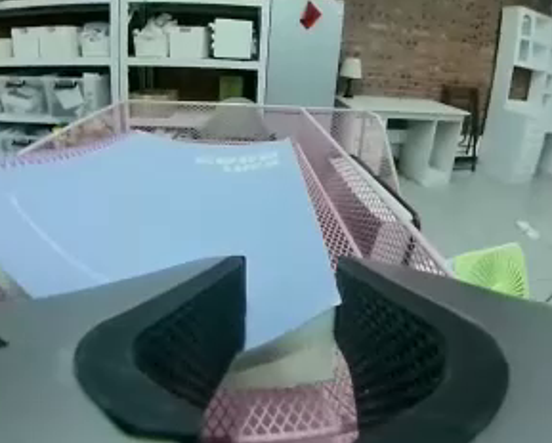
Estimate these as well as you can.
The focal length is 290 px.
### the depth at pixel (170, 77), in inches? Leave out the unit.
85.9

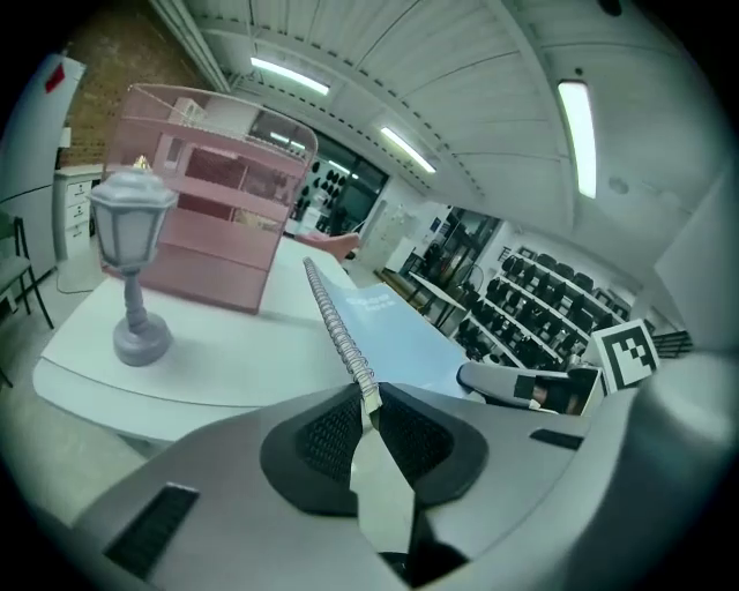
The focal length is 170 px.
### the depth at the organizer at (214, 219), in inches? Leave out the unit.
6.7

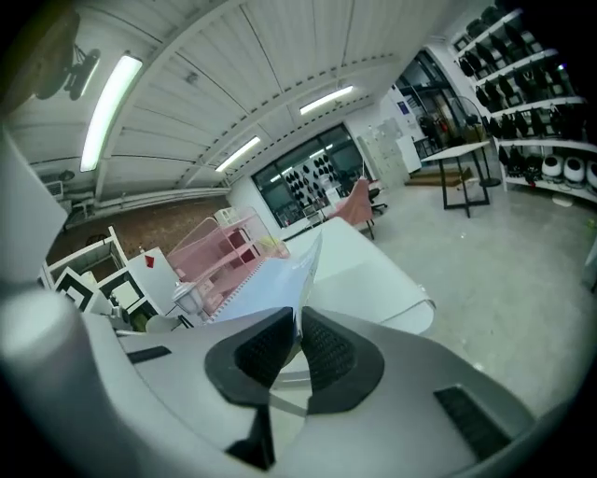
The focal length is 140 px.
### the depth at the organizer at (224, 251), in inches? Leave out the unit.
13.4

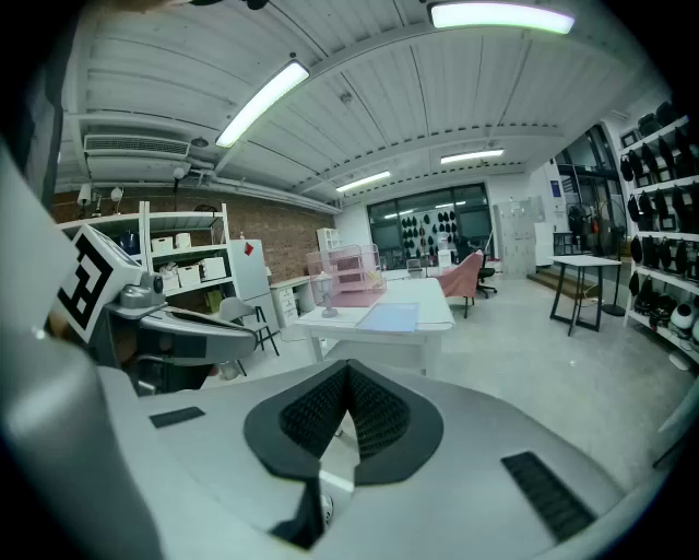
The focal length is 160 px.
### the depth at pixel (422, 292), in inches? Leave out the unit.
31.8

